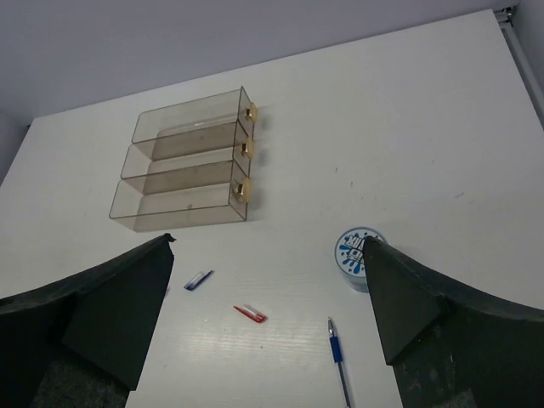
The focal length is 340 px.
For this image, determine the depth of the tiny red cap at (251,314). Report lengths in centimeters.
Answer: It's about 46.7cm away.
Q: lateral offset of the tiny blue cap at (198,280) from the end effector's fingertips. Report lengths in centimeters.
Answer: I'd say 12.1cm to the left.
from the fingertips, is the thin blue pen at (337,353) under 80cm away
Answer: yes
what's the forward distance to the tiny blue cap at (198,280) from the fingertips along the tool axis
Report lengths in centimeters.
Answer: 15.8cm more.
In which lateral direction, left or right, does the tiny red cap at (251,314) sit relative to the gripper?
Answer: left
